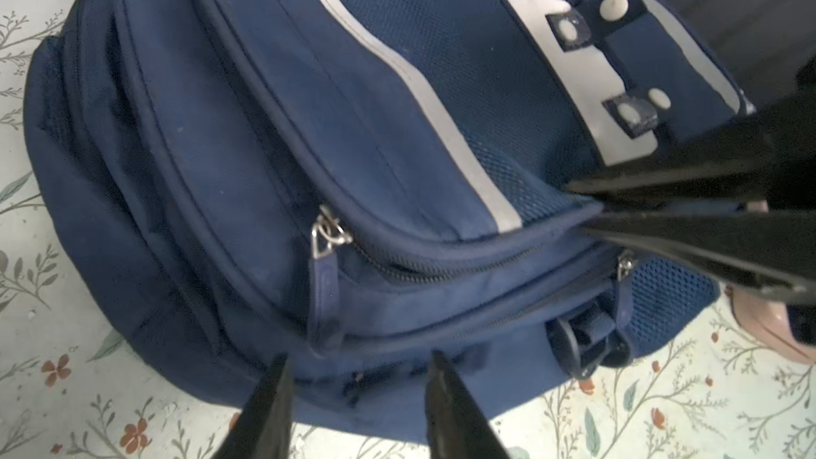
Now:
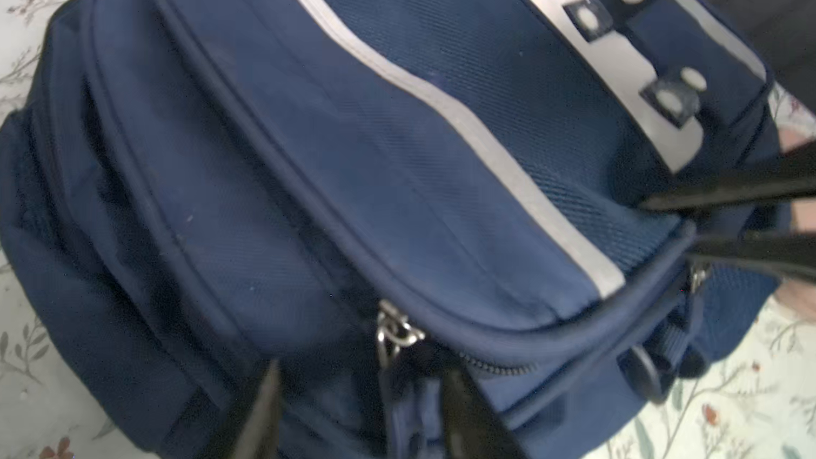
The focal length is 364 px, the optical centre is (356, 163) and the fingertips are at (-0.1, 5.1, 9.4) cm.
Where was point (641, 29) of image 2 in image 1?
[619, 48]
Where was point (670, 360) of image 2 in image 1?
[591, 337]
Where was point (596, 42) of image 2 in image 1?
[571, 53]
